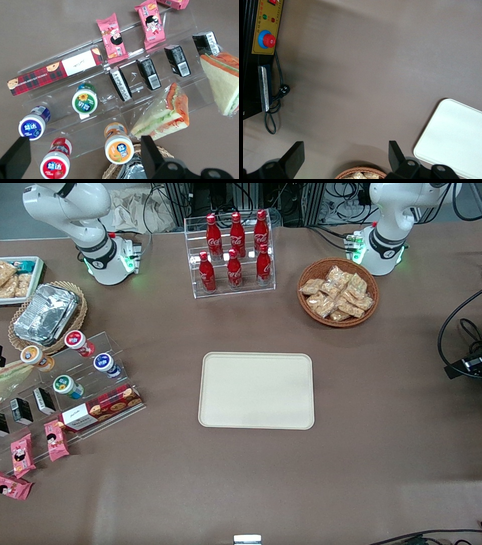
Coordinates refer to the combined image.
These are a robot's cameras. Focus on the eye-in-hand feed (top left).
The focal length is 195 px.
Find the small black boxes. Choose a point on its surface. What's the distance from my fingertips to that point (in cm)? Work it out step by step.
Where the fingertips would meet: pixel (87, 138), depth ≈ 15.5 cm
Small black boxes: pixel (148, 73), depth ≈ 43.7 cm
Forward = object depth − fingertip depth = 43.7 − 15.5 = 28.2 cm
Right of the fingertips ≈ 12.0 cm
Down from the fingertips ≈ -4.9 cm
Distance = √(forward² + right² + down²) = √(28.2² + 12.0² + (-4.9)²) = 31.0 cm
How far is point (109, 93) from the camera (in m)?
0.558
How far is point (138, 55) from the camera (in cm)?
57.0
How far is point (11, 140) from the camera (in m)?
0.604
